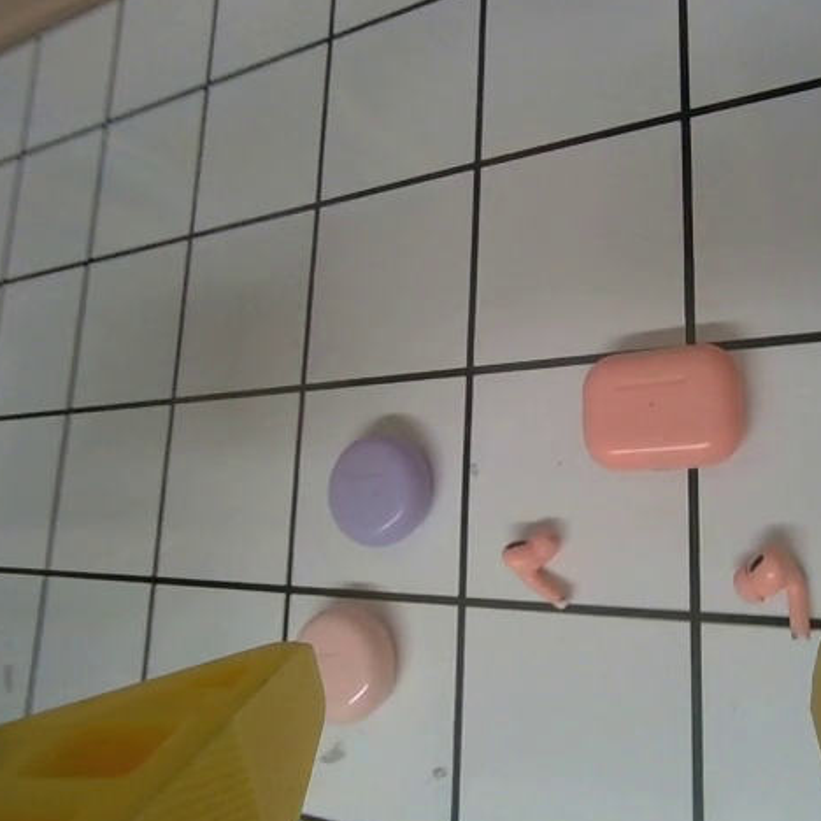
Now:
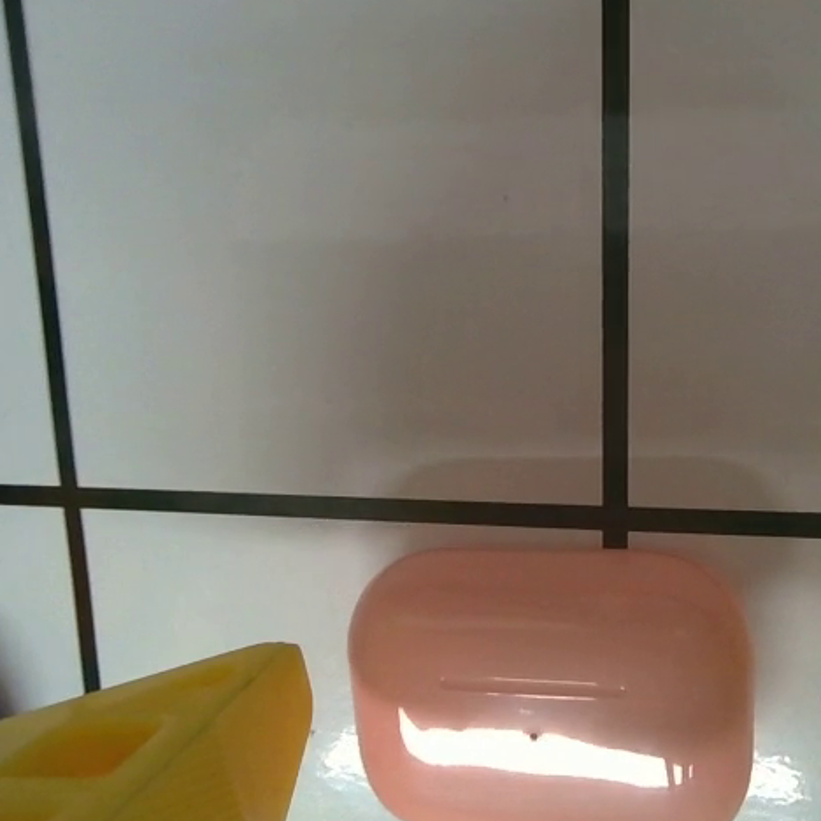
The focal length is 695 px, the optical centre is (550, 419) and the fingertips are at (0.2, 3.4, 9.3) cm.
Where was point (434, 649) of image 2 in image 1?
[614, 379]
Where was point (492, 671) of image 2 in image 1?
[636, 380]
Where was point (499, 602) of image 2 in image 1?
[639, 359]
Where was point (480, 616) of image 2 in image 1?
[632, 364]
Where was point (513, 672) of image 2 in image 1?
[644, 381]
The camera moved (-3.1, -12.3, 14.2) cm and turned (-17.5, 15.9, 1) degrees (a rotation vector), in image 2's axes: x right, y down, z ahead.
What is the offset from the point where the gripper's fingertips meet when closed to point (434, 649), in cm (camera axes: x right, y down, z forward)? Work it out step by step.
Match in image 1: (614, 379)
Lens distortion: small
Corrected for the turn = (614, 379) rotated by (17.5, -15.9, -1) degrees = (413, 152)
Shift in y = 152 - 649 = -497 px
Pixels from centre = 152 - 419 = -267 px
Depth = (focal length * move down - pixels from centre * move ahead) / shift = (695 * (-12.3) - (-267) * 14.2) / (-497) = (-8548.5 - (-3791.4)) / (-497) = -4757.1 / (-497) = 9.6 cm
Right of the camera = (x - centre x) * depth / focal length = (434 - 550) * 9.6 / 695 = -1.6 cm
Down from the camera = (y - centre y) * depth / focal length = (649 - 419) * 9.6 / 695 = 3.2 cm
Offset = (right, down, depth) - fingertips = (-1.6, 3.2, 9.6) - (0.2, 3.4, 9.3) = (-1.8, -0.2, 0.3) cm
Is that point where the fingertips would close? yes
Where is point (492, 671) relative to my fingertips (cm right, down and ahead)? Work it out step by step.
Match in image 1: (636, 380)
Lens distortion: small
Corrected for the turn = (636, 380) rotated by (17.5, -15.9, -1) degrees = (437, 154)
Shift in y = 154 - 671 = -517 px
Pixels from centre = 154 - 419 = -265 px
Depth = (focal length * move down - pixels from centre * move ahead) / shift = (695 * (-12.3) - (-265) * 14.2) / (-517) = (-8548.5 - (-3763)) / (-517) = -4785.5 / (-517) = 9.3 cm
Right of the camera = (x - centre x) * depth / focal length = (492 - 550) * 9.3 / 695 = -0.8 cm
Down from the camera = (y - centre y) * depth / focal length = (671 - 419) * 9.3 / 695 = 3.4 cm
Offset = (right, down, depth) - fingertips = (-0.8, 3.4, 9.3) - (0.2, 3.4, 9.3) = (-1.0, 0.0, 0.0) cm
Is that point where the fingertips would close? yes
